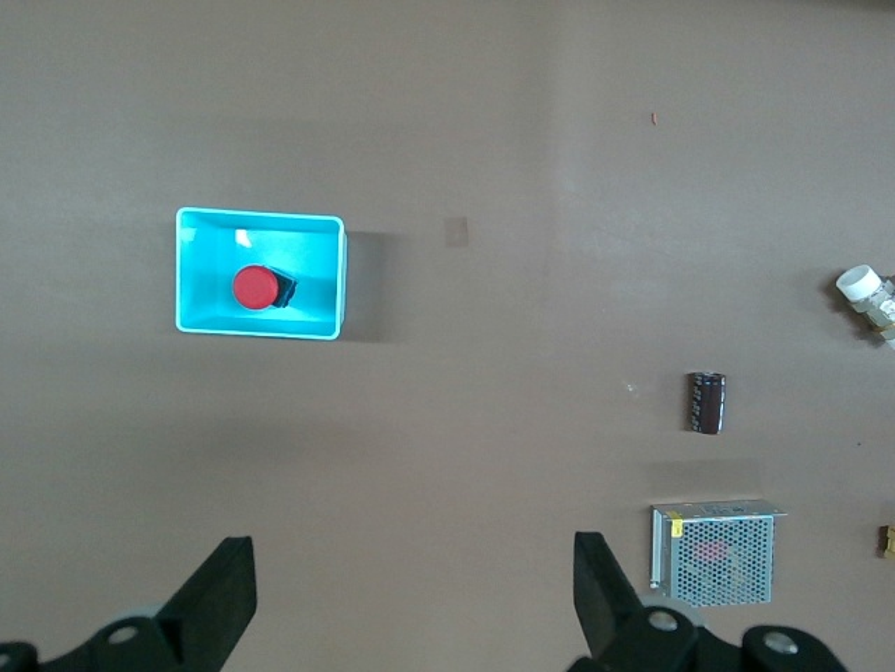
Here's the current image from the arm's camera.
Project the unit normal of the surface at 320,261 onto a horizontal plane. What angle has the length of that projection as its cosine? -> 89 degrees
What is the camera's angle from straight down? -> 6 degrees
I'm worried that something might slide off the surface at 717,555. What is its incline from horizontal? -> 3 degrees
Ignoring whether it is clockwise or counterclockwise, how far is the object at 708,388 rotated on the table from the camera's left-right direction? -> 88 degrees
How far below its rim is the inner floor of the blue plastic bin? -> 7.0 cm
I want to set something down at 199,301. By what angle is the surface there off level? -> 83 degrees
